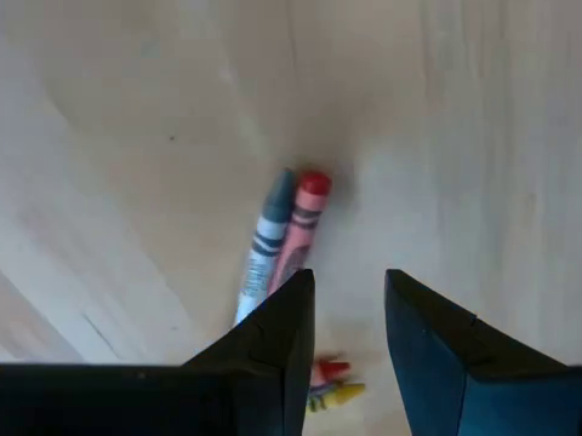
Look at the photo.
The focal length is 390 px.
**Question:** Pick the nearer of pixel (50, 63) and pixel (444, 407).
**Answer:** Pixel (444, 407)

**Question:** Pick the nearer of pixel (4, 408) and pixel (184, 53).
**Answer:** Pixel (4, 408)

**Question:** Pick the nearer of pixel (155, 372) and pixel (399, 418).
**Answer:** Pixel (155, 372)

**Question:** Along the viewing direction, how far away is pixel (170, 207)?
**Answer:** 11.5cm

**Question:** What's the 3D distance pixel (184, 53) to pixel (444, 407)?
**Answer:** 9.2cm

